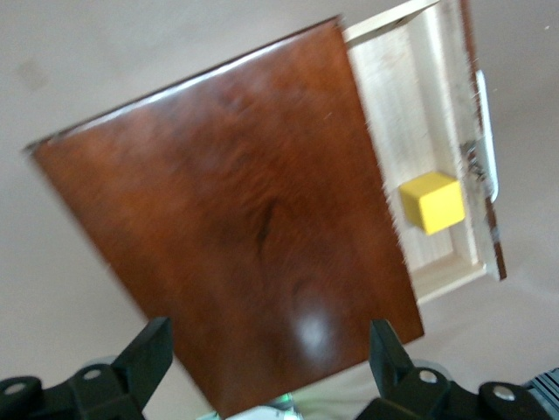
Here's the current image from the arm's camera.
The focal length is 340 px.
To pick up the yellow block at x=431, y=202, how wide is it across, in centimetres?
6.7cm.
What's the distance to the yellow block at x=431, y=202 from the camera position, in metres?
0.369m.
